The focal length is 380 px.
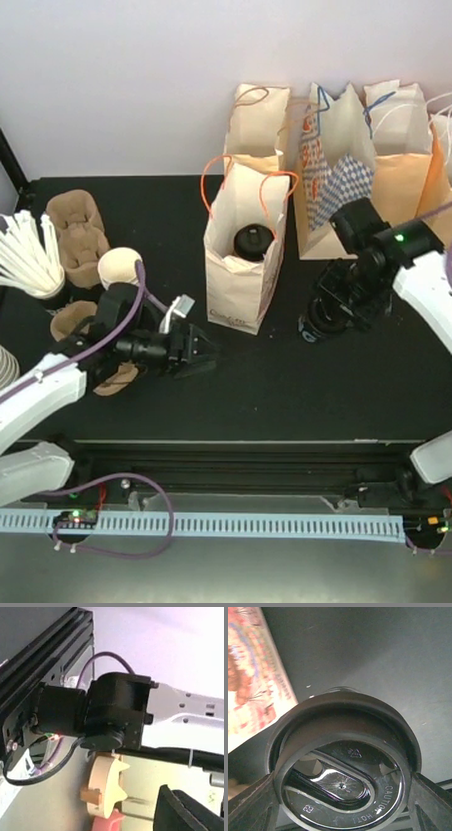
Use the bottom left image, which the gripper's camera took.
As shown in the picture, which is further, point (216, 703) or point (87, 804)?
point (87, 804)

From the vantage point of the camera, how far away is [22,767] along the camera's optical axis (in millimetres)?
495

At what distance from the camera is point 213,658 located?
75.5cm

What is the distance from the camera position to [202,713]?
438 mm

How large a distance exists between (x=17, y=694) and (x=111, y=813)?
1.788 ft

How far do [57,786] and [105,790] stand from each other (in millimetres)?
177

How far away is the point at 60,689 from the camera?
486 millimetres

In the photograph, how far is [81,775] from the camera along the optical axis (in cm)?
80.6

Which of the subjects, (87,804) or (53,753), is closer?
(53,753)

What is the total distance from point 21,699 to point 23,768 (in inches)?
4.10

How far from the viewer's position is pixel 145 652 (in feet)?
2.542

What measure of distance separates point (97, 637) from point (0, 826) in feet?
1.466

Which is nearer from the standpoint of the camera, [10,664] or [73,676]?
[10,664]

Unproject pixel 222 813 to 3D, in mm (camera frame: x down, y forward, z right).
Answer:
(200, 903, 230)

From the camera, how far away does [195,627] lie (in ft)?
2.391

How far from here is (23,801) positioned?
52.1 centimetres

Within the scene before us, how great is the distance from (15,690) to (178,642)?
1.331 ft

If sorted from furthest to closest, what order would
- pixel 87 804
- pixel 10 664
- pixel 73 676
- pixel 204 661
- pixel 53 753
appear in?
pixel 87 804 > pixel 204 661 > pixel 73 676 > pixel 53 753 > pixel 10 664

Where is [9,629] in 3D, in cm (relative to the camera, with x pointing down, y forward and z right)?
(-10.0, 41.3, -11.5)

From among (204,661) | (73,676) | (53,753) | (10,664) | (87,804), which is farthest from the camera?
(87,804)

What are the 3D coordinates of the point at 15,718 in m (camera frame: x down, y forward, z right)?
(0.000, 0.435, -0.110)

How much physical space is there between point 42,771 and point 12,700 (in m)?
0.163

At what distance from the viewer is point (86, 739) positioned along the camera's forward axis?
45.9 cm
